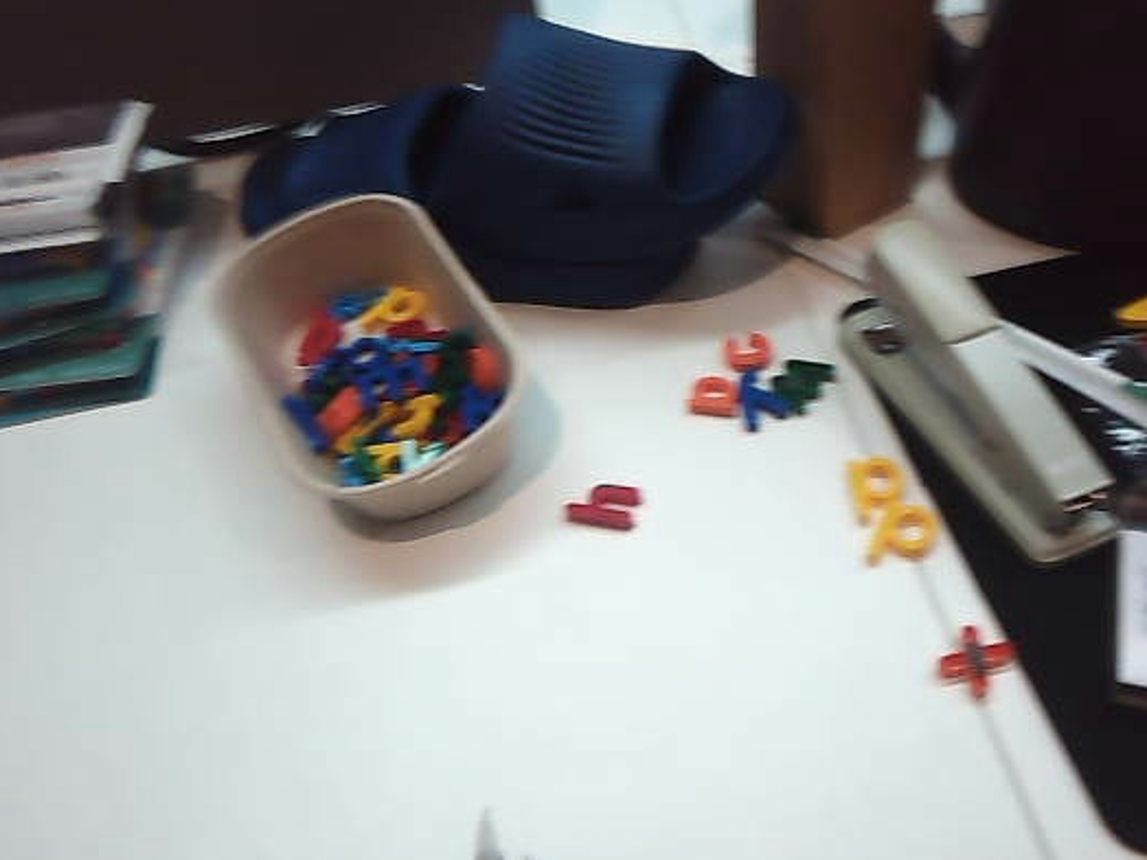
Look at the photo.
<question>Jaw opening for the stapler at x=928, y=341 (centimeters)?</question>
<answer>I'd put it at 5.2 centimeters.</answer>
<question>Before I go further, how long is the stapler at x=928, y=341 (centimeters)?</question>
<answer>I'd guess 15.1 centimeters.</answer>
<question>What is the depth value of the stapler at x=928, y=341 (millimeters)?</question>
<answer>The depth is 422 millimeters.</answer>
